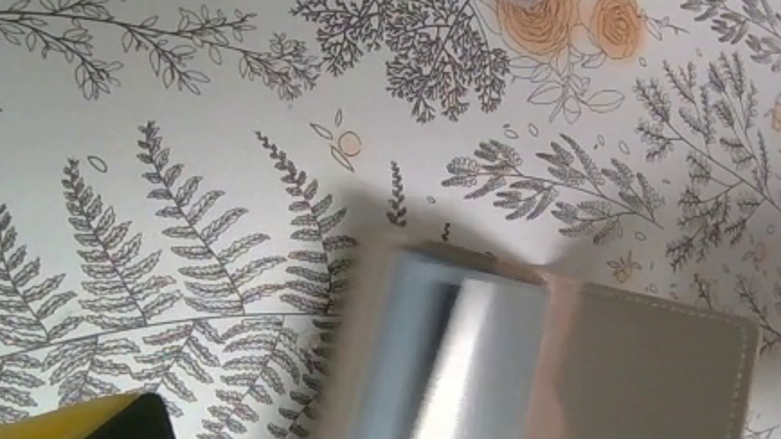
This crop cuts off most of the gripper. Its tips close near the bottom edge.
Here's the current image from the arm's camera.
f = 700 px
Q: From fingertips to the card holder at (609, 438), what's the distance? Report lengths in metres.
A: 0.142 m
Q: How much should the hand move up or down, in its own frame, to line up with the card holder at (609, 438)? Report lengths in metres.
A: down 0.101 m
